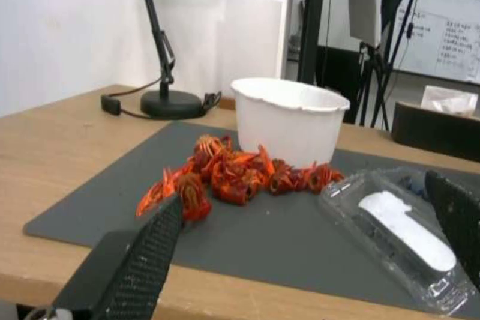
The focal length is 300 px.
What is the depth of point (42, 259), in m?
0.271
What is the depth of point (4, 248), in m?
0.277
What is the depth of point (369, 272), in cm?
31.3
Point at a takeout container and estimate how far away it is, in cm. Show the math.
Location: (290, 117)
Endpoints: (235, 105), (337, 136)
Size in the image = sqrt((337 - 235)**2 + (136 - 105)**2) = 107 px
Physical size ~ 18.2 cm
Depth = focal length * physical size / size in the image = 300 * 18.2 / 107 = 51.0 cm
